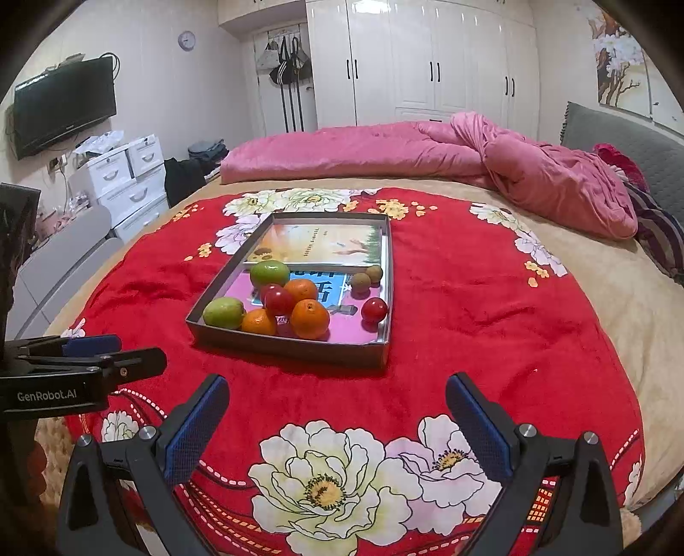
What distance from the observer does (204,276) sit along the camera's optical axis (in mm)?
379

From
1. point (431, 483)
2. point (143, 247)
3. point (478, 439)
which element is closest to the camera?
point (478, 439)

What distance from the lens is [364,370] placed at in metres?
0.249

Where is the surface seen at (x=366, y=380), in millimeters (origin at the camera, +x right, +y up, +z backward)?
(26, -77, -240)

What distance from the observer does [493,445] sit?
6.3 cm

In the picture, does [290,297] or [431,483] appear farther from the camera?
[290,297]

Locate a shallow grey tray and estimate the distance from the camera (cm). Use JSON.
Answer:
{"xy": [290, 344], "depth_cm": 24.5}

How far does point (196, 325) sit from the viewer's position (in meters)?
0.261

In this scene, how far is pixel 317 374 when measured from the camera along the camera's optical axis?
250 mm

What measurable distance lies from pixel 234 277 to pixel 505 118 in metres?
3.024

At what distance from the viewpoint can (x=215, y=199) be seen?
2.095ft

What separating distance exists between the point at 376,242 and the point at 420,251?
2.88 inches

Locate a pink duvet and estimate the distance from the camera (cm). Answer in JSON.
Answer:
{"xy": [470, 154], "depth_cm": 68.1}

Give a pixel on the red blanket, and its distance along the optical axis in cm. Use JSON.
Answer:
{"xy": [491, 321], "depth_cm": 28.2}

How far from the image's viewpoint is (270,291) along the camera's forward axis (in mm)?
269

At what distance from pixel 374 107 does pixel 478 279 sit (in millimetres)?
2605

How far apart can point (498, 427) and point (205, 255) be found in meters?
0.474

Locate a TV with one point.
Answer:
(64, 102)

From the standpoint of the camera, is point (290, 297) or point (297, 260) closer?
point (290, 297)

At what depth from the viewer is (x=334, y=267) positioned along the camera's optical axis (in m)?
0.366

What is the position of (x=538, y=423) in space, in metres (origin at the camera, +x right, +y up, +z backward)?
(0.185, -0.116, -0.170)
